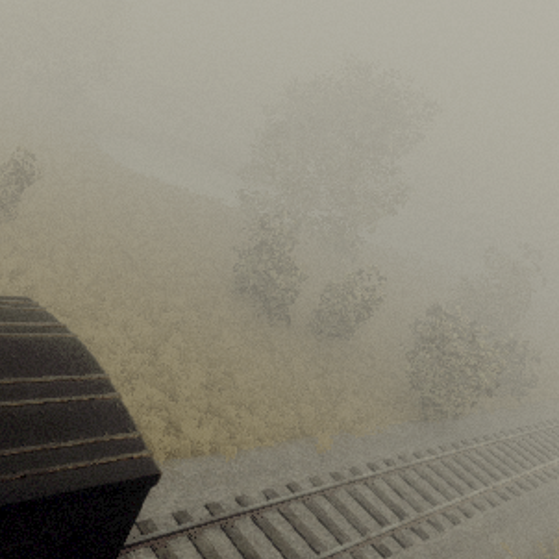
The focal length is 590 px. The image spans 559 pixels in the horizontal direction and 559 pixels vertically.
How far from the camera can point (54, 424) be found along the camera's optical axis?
616 centimetres

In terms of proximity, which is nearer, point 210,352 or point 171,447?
point 171,447

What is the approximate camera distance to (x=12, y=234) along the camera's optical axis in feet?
75.6

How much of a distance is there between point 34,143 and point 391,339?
26563 mm

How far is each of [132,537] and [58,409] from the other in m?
7.19

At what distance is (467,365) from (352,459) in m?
8.07

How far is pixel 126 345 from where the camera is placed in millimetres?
19891

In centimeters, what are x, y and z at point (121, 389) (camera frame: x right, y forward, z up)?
(-467, 1763, -319)

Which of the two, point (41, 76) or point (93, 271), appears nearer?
point (93, 271)

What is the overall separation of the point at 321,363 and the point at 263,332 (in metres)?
2.77

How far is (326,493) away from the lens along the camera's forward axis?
17.6 meters

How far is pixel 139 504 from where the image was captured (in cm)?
678

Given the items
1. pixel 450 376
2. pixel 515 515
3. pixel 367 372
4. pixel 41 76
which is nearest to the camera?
pixel 515 515

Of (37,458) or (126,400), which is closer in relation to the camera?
(37,458)

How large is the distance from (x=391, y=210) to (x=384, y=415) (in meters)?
18.9

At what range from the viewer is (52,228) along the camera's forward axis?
25.9 meters

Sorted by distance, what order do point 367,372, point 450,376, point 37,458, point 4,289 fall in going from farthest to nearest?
point 367,372 > point 450,376 > point 4,289 > point 37,458

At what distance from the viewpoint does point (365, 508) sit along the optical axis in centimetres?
1808
